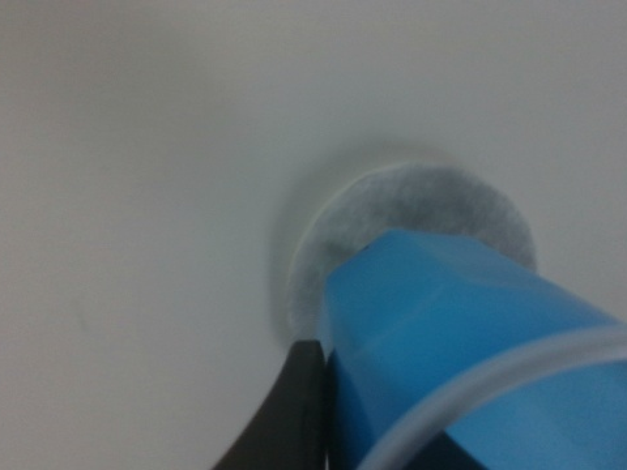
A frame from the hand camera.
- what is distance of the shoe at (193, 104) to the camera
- not in the image
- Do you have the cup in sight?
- yes
